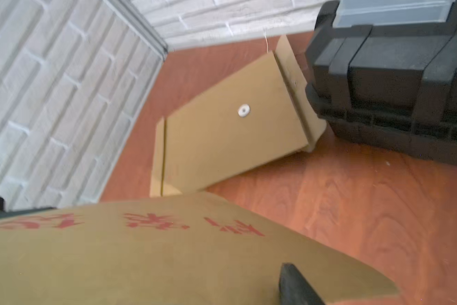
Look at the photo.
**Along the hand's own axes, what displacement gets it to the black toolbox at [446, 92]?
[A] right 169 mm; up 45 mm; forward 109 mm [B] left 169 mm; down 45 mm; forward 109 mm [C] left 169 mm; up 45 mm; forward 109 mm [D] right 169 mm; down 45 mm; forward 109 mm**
A

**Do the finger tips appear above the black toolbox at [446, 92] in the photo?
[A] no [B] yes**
A

